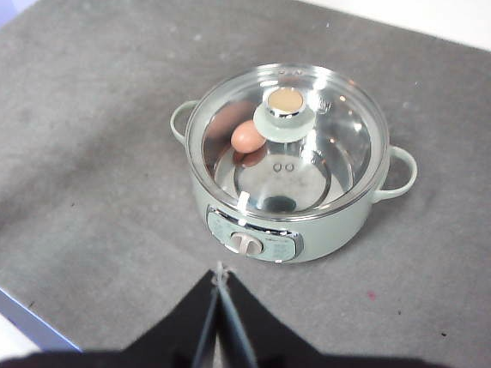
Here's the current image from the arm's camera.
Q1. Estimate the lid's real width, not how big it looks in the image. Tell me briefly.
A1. Somewhere near 235 millimetres.

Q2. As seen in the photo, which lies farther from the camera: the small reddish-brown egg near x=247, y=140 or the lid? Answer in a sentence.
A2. The small reddish-brown egg is the more distant one.

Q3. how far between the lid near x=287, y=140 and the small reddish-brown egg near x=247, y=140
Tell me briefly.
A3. Best guess: 122 millimetres.

